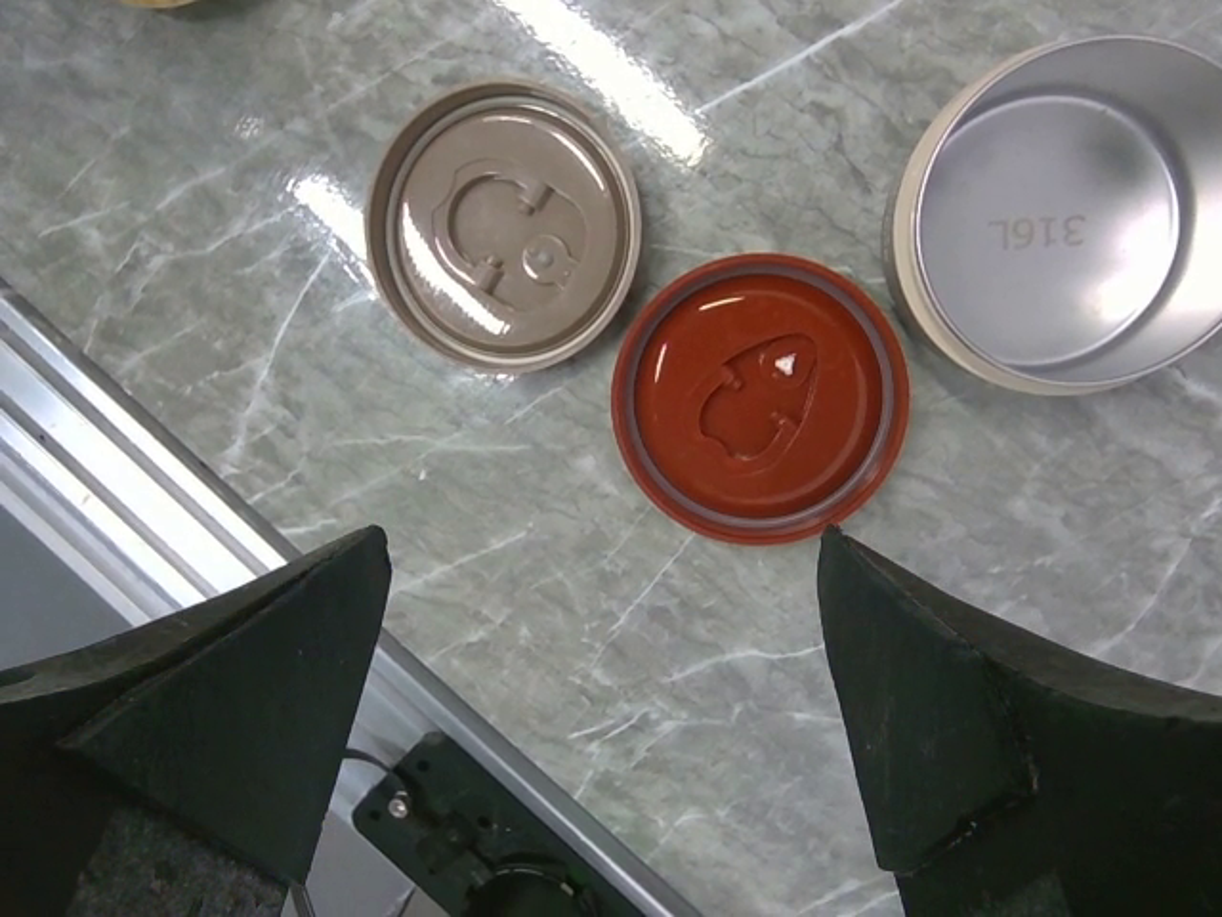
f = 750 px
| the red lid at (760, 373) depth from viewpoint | 0.310 meters |
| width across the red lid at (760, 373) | 0.117 meters |
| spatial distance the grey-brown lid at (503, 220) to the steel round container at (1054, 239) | 0.218 meters |
